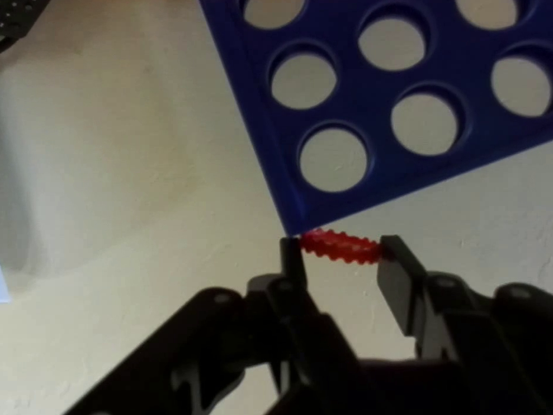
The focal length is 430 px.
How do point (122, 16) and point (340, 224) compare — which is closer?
point (340, 224)

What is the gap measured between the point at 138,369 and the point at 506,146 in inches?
5.19

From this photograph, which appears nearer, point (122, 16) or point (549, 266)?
point (549, 266)

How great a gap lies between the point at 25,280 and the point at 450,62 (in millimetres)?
363

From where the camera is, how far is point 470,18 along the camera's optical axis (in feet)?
1.156

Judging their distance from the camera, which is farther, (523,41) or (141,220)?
(141,220)

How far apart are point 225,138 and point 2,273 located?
22.2 centimetres

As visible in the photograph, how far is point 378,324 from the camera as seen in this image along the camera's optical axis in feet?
1.103

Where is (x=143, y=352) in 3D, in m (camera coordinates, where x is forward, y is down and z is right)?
(0.096, 0.032, -0.030)

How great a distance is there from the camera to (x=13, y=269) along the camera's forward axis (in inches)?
14.27

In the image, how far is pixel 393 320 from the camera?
0.335m

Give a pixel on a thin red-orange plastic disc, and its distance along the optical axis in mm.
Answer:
(340,247), 159 mm

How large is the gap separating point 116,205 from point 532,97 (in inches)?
13.51

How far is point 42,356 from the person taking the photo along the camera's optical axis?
357 millimetres

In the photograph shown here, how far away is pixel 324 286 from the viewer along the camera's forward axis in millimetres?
341

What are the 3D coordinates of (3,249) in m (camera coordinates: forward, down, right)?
(0.364, 0.036, -0.233)

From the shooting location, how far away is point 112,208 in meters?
0.359

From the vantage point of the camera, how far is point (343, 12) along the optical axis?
0.152m
